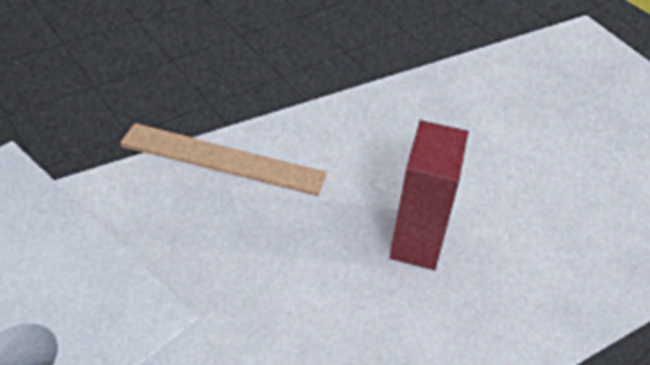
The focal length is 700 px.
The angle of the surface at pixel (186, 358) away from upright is 0 deg.
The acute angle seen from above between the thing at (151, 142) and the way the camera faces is 77 deg.
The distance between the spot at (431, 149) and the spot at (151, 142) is 18.7 centimetres.
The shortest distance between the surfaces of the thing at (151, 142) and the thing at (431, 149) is 5.0 centimetres.
